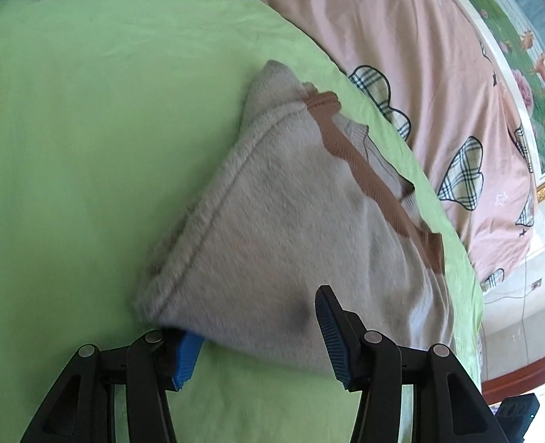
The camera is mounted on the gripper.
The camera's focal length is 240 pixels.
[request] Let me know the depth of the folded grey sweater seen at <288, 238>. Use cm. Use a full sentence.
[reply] From where the picture was taken, the folded grey sweater seen at <288, 238> is about 13 cm away.
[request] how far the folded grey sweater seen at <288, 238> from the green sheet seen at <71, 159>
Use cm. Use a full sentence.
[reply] The green sheet seen at <71, 159> lies at a distance from the folded grey sweater seen at <288, 238> of about 12 cm.
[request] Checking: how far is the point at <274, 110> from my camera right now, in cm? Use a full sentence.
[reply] The point at <274, 110> lies at roughly 17 cm from the camera.
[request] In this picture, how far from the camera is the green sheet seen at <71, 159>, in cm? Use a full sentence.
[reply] The camera sees the green sheet seen at <71, 159> at a depth of 8 cm.
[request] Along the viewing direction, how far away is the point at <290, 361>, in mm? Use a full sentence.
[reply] The point at <290, 361> lies at roughly 113 mm from the camera.
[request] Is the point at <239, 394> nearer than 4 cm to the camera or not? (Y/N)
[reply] N
